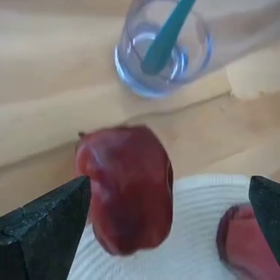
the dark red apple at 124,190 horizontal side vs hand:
left
